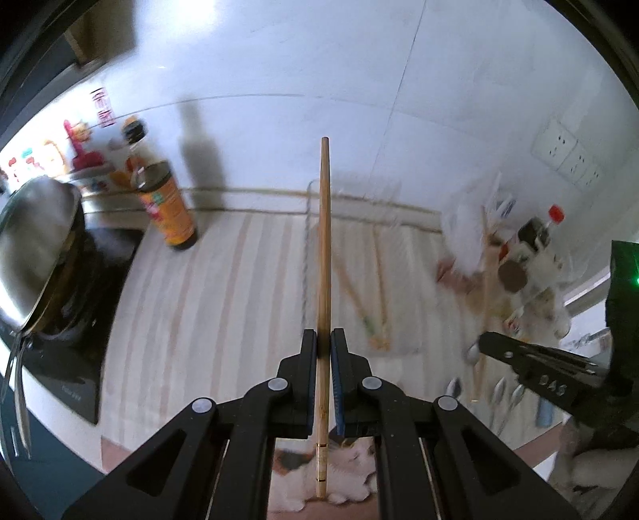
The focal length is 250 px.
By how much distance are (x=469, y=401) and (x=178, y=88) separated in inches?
25.66

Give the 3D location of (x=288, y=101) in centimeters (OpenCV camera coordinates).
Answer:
(-4.3, -22.1, 26.1)

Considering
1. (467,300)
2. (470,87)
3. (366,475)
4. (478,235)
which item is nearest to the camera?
(470,87)

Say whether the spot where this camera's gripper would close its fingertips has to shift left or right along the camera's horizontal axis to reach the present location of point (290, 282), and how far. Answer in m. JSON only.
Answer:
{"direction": "left", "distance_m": 0.048}

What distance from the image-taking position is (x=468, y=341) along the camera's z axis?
1.182 feet

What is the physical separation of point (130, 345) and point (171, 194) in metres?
0.25

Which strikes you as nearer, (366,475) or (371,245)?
(366,475)

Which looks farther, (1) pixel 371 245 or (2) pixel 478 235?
(1) pixel 371 245

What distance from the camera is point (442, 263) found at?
1.364 feet

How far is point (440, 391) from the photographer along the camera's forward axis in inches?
12.50

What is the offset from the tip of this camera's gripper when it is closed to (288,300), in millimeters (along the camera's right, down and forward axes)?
(-50, 10, 237)

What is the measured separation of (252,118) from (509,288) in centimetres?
46.0

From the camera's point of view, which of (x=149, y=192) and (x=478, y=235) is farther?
(x=478, y=235)

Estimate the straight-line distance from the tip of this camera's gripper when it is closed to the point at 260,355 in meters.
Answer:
0.23

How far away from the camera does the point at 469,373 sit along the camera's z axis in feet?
1.09

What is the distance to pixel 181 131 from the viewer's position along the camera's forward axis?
0.949ft

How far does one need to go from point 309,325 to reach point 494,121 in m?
0.42

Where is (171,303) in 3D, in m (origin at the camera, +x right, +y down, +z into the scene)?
(-0.243, 0.053, 0.340)

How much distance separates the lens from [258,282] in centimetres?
37.6

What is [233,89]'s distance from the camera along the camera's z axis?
0.24 m

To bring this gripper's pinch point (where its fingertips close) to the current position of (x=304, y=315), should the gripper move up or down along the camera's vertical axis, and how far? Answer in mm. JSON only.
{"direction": "down", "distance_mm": 31}

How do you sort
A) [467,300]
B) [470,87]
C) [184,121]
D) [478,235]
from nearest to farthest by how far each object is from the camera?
[470,87]
[184,121]
[478,235]
[467,300]

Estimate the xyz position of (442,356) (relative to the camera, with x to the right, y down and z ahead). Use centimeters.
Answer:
(19.8, 13.9, 34.5)

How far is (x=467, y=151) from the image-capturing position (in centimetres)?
29.9

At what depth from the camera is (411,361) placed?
1.112ft

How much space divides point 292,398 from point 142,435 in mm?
371

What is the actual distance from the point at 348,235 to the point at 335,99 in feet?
0.78
